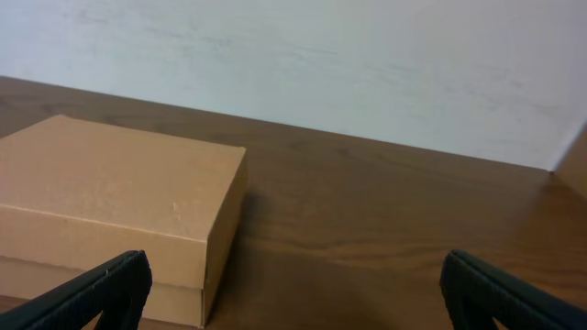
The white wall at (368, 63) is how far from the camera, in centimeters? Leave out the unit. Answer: 55.8
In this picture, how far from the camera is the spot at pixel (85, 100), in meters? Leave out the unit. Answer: 0.572
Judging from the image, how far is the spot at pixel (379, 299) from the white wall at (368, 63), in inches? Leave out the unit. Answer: 16.6
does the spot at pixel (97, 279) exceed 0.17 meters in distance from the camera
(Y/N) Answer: N
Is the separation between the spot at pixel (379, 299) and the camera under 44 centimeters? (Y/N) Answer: Y
